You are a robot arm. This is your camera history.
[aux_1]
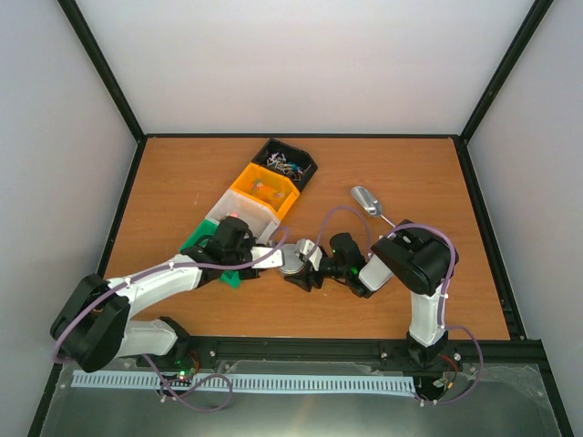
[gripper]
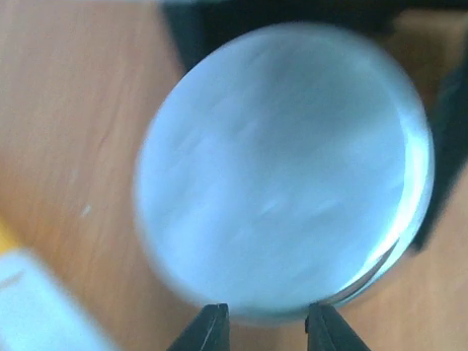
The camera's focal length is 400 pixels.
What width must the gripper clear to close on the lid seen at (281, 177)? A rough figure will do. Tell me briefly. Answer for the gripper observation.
Probably around 85 mm.
